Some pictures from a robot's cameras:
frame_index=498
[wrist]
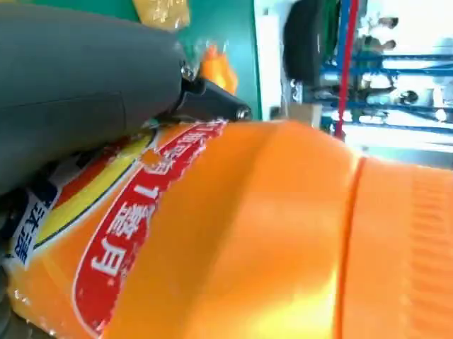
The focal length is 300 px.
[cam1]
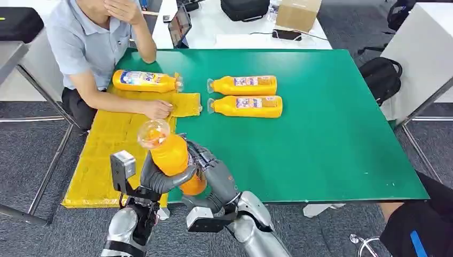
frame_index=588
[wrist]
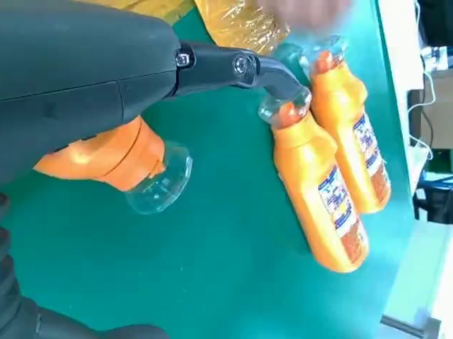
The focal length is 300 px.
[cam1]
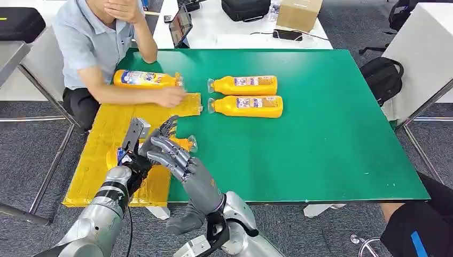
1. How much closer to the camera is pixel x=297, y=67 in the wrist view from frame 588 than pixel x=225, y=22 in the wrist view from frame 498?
13.4 centimeters
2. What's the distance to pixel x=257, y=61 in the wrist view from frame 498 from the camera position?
73.2 centimeters
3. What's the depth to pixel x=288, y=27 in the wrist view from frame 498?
90.1 centimeters
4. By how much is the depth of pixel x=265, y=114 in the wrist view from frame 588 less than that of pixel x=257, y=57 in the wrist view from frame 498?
35.3 centimeters
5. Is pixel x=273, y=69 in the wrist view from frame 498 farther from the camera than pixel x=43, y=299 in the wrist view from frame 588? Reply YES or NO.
YES
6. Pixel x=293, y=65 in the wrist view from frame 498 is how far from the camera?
92.7 centimeters
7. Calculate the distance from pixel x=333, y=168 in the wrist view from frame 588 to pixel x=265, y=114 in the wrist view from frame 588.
12.1 centimeters
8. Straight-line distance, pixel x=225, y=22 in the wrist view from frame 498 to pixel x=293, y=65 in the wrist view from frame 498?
40.5 centimeters
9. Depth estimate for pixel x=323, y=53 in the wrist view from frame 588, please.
43.5 centimeters
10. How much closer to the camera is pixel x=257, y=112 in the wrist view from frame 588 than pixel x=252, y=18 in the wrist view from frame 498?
30.0 centimeters
